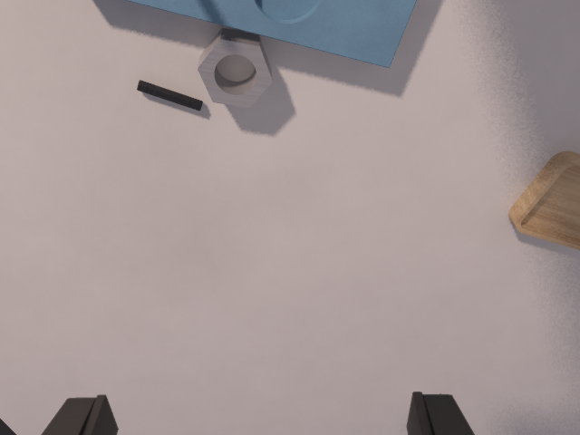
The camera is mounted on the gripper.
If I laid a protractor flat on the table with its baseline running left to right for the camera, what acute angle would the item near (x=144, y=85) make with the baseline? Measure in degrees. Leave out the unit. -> 22
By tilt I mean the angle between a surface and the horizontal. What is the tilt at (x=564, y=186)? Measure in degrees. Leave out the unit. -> 0
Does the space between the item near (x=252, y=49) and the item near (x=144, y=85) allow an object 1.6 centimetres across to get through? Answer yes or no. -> No
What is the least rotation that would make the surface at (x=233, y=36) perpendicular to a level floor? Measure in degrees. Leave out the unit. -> 0
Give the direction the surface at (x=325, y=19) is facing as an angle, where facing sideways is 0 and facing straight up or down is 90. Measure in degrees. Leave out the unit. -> 90
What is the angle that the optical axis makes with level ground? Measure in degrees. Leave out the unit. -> 52
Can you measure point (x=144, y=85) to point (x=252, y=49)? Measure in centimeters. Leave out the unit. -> 7.3
